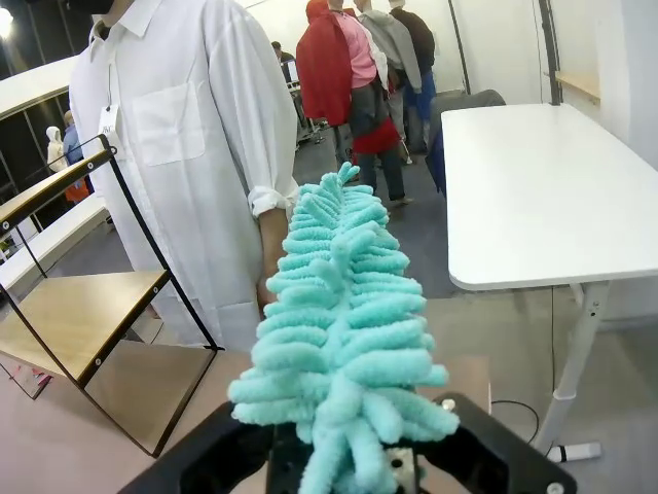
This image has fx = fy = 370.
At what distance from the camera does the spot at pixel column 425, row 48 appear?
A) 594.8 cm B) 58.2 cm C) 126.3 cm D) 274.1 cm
D)

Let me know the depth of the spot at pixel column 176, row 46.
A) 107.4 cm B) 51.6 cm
B)

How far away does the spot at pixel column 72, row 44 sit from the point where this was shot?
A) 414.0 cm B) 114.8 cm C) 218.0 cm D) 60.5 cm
A)

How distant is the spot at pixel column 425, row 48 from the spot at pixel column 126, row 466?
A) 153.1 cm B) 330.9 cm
B)

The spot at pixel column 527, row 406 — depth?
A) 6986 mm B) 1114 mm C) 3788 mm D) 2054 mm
B)

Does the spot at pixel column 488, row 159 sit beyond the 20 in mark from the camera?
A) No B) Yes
B)

